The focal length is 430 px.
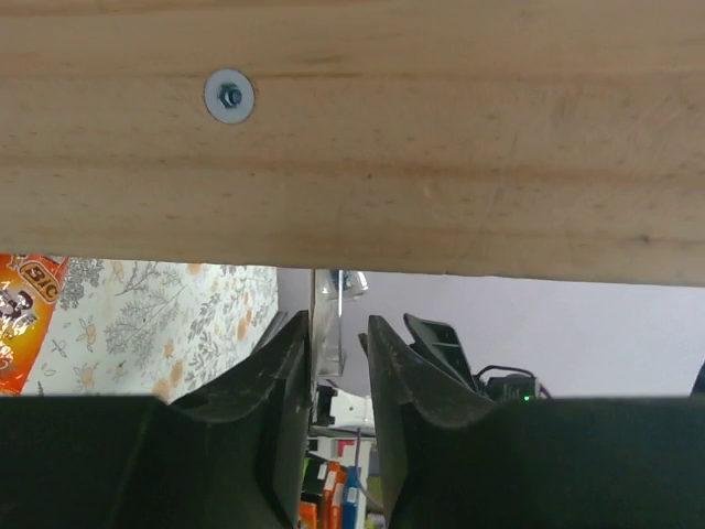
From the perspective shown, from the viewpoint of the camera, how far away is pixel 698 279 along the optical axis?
0.086 metres

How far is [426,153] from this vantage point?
8.3cm

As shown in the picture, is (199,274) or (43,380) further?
(199,274)

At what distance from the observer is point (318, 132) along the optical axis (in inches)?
3.30

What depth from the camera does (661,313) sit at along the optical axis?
2.957ft

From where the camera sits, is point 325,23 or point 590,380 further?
point 590,380

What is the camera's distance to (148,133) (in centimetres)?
8.8

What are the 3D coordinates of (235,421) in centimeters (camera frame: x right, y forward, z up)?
(-1.3, 5.2, -1.9)

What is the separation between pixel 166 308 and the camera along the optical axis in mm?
471

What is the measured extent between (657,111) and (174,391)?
0.520 m

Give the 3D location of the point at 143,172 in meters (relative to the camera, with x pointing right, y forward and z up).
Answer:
(-0.042, 0.091, 0.020)

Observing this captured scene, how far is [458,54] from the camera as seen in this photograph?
7.7 cm

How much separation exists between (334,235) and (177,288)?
447 mm

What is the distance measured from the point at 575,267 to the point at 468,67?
1.76 inches

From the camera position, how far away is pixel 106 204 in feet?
0.310

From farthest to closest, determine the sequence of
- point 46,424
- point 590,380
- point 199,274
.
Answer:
point 590,380
point 199,274
point 46,424

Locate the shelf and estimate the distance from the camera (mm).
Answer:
(441, 132), 81 mm

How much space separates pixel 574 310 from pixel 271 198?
991mm
